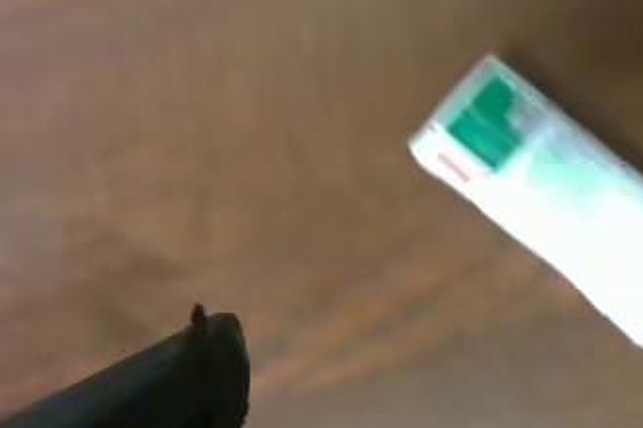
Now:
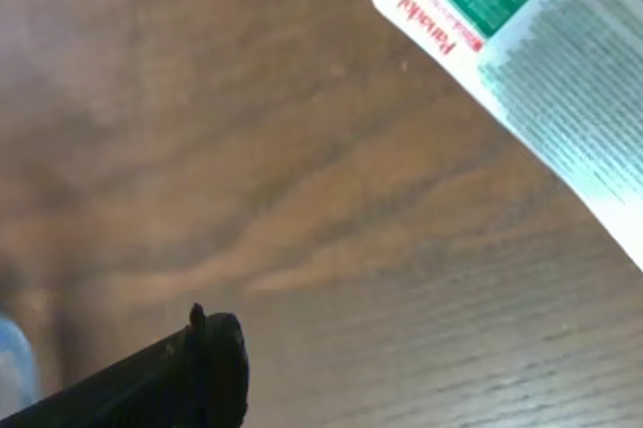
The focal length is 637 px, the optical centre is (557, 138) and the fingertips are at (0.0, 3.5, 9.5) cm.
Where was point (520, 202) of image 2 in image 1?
[519, 292]
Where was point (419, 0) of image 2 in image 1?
[444, 151]
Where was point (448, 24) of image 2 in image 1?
[465, 164]
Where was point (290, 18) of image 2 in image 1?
[332, 171]
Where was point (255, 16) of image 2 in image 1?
[303, 172]
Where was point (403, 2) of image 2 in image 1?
[433, 153]
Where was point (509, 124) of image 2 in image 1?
[514, 228]
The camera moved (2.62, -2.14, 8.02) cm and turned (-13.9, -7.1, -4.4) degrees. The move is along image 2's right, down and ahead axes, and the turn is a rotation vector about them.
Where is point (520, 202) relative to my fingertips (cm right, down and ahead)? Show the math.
In image 1: (519, 292)
Lens distortion: small
Corrected for the turn = (519, 292) rotated by (13.9, 7.1, 4.4) degrees = (593, 134)
Parallax in x = 593 - 520 = 73 px
Pixels from centre = 593 - 557 = 36 px
Depth = (focal length × move right - pixels from centre × move ahead) / parallax = (637 × 2.62 - 36 × 8.02) / 73 = (1668.94 - 288.72) / 73 = 1380.22 / 73 = 18.9 cm
Right of the camera = (x - centre x) × depth / focal length = (520 - 557) × 18.9 / 637 = -1.1 cm
Down from the camera = (y - centre y) × depth / focal length = (202 - 138) × 18.9 / 637 = 1.9 cm
Offset = (right, down, depth) - fingertips = (-1.1, 1.9, 18.9) - (0.0, 3.5, 9.5) = (-1.1, -1.6, 9.4) cm
Is that point where the fingertips would close? no
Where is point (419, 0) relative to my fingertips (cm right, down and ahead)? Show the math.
In image 1: (444, 151)
Lens distortion: small
Corrected for the turn = (444, 151) rotated by (13.9, 7.1, 4.4) degrees = (528, -11)
Parallax in x = 528 - 419 = 109 px
Pixels from centre = 528 - 557 = -29 px
Depth = (focal length × move right - pixels from centre × move ahead) / parallax = (637 × 2.62 - (-29) × 8.02) / 109 = (1668.94 - (-232.58)) / 109 = 1901.52 / 109 = 17.4 cm
Right of the camera = (x - centre x) × depth / focal length = (419 - 557) × 17.4 / 637 = -3.8 cm
Down from the camera = (y - centre y) × depth / focal length = (0 - 138) × 17.4 / 637 = -3.8 cm
Offset = (right, down, depth) - fingertips = (-3.8, -3.8, 17.4) - (0.0, 3.5, 9.5) = (-3.8, -7.3, 7.9) cm
Is that point where the fingertips would close? no
